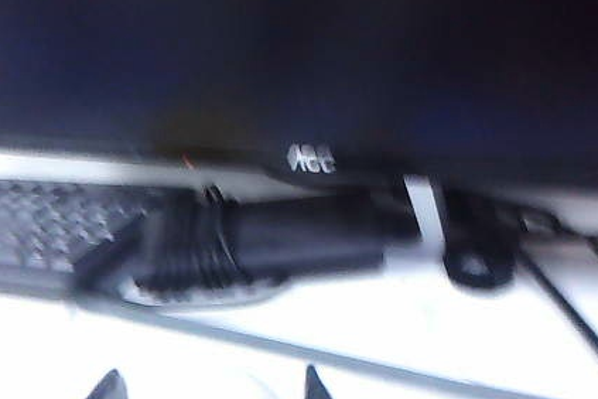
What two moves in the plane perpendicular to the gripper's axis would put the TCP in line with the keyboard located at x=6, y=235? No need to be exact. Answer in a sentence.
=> The gripper should go 17 centimetres to the left and 20 centimetres down.
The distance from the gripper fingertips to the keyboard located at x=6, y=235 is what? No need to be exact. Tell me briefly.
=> 36 centimetres from the fingertips.
